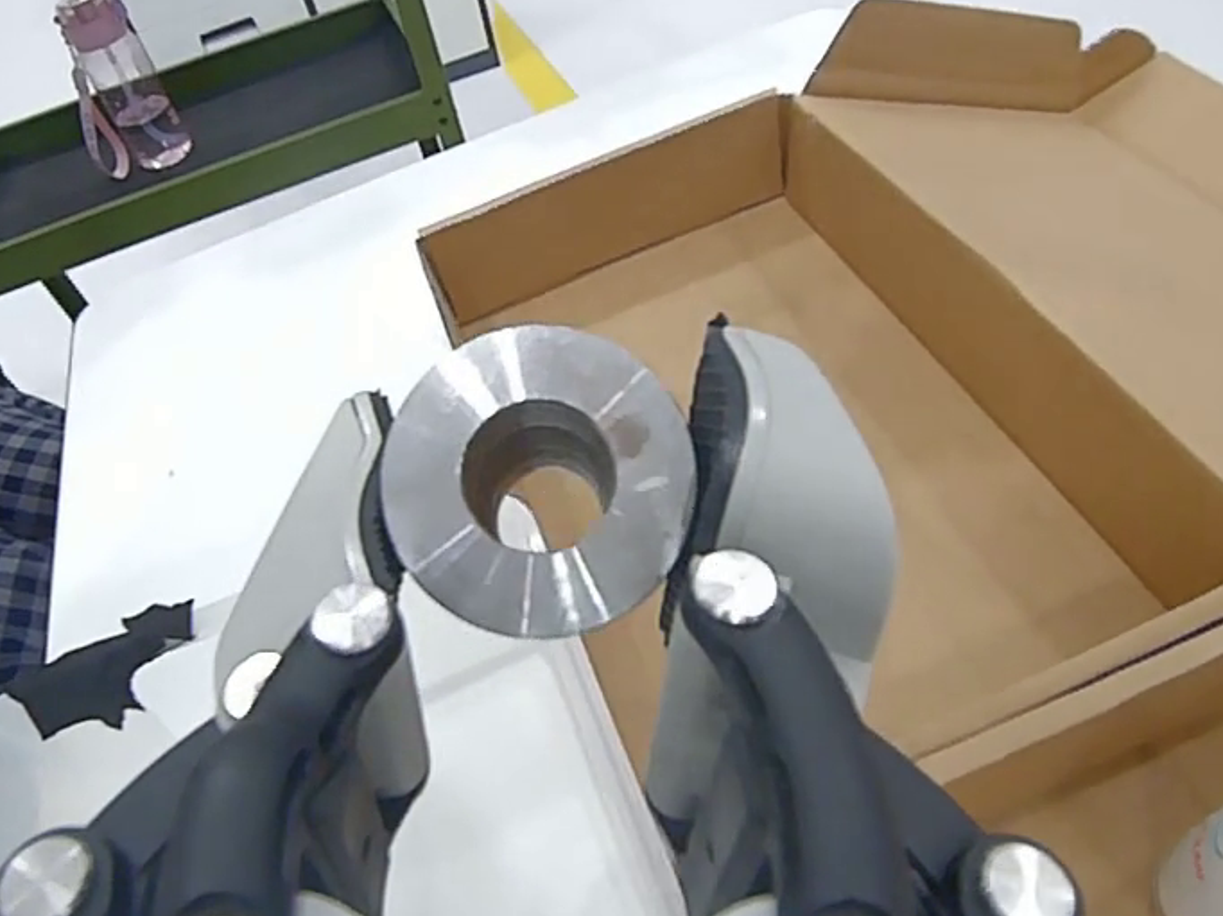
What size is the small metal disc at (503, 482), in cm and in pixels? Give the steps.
True size ≈ 3.9 cm
Edge pixels: (381, 482), (693, 482)
Size in the image = 693 - 381 = 312 px
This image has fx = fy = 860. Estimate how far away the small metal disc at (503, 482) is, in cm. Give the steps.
Depth = focal length × true size / size in the image = 860 × 3.9 / 312 = 10.8 cm
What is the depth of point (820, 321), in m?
0.42
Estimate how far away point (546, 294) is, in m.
0.48
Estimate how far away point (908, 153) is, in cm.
40.2
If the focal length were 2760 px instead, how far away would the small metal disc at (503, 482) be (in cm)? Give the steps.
Depth = focal length × true size / size in the image = 2760 × 3.9 / 312 = 34.5 cm
